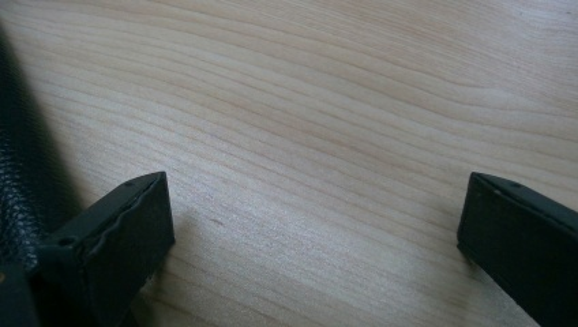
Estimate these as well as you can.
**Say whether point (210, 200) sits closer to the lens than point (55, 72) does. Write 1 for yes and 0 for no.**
1

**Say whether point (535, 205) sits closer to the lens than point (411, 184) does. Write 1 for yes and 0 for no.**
1

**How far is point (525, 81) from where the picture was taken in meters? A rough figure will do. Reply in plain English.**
The camera sees point (525, 81) at a depth of 0.12 m.

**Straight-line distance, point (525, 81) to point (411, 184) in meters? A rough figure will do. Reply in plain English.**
Between point (525, 81) and point (411, 184), the distance is 0.07 m.

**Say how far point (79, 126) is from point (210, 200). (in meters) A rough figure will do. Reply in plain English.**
Measured point to point, point (79, 126) and point (210, 200) are 0.06 m apart.

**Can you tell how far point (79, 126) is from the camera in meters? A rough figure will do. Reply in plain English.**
The camera's distance to point (79, 126) comes out to 0.11 m.

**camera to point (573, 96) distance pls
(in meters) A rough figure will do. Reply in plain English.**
Looking through the camera, point (573, 96) is about 0.12 m away.

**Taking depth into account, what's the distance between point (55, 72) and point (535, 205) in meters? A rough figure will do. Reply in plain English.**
Point (535, 205) lies at a distance from point (55, 72) of about 0.17 m.

